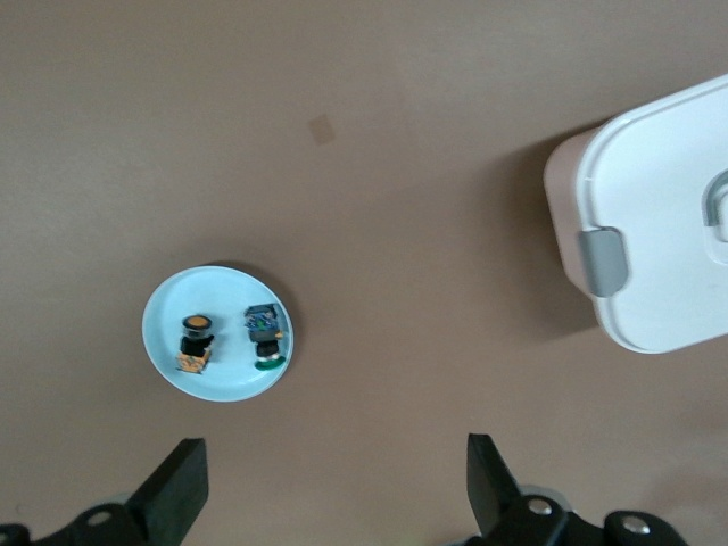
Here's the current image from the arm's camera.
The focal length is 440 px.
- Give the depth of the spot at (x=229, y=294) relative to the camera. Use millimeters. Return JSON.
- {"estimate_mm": 550}
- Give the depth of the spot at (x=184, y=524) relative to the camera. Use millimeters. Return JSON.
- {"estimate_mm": 132}
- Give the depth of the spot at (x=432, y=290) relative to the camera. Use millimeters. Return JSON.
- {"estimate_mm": 561}
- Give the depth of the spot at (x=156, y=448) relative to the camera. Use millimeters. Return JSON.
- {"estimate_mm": 612}
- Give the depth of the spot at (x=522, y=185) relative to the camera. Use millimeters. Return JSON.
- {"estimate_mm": 527}
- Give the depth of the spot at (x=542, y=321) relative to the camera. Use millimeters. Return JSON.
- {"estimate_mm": 579}
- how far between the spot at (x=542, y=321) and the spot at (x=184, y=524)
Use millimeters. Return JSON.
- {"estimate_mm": 530}
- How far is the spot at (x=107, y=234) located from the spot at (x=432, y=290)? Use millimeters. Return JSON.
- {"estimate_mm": 402}
